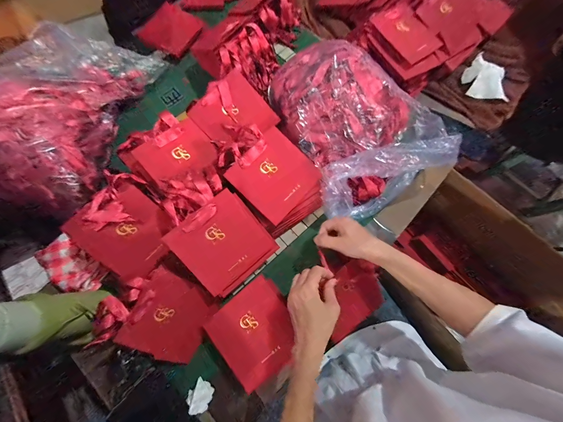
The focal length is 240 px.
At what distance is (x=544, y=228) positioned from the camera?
954mm

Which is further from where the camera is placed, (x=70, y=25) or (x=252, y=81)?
(x=70, y=25)

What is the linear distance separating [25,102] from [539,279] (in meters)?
1.28

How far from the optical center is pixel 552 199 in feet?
2.77

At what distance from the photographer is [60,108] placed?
51.4 cm

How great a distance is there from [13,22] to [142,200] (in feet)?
2.66

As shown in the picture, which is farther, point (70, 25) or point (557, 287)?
point (70, 25)

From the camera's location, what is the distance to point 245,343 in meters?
0.43

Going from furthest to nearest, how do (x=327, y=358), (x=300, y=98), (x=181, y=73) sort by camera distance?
1. (x=181, y=73)
2. (x=327, y=358)
3. (x=300, y=98)

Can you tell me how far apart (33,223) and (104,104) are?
0.32 metres

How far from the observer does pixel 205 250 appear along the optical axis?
419mm

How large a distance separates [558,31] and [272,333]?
1087 millimetres

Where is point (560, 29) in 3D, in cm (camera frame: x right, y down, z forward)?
(76.3, -49.6, 65.2)

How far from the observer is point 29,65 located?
0.53 m

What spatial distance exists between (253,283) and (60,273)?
15.99 inches

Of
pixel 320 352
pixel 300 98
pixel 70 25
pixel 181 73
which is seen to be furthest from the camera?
pixel 70 25

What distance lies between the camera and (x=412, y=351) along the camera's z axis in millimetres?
507

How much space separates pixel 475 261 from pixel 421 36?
0.65 m

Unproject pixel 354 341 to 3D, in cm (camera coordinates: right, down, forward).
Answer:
(16.7, 29.6, 54.2)

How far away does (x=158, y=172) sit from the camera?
1.509ft

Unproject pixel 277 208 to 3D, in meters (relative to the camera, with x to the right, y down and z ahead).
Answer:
(-0.008, -0.005, 0.457)

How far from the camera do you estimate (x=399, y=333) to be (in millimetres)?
524

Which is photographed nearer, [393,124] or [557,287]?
[393,124]
